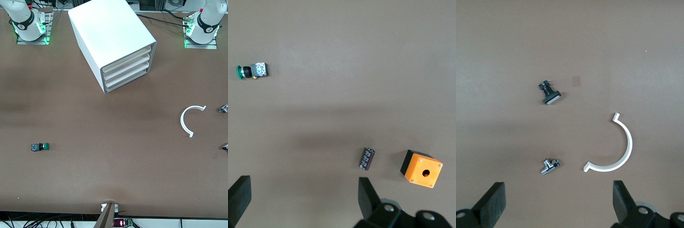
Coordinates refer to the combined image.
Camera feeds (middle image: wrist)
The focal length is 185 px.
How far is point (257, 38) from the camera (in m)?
0.506
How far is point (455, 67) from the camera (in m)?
0.515
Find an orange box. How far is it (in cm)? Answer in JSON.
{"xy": [421, 169], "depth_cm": 50.5}
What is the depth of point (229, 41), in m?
0.509
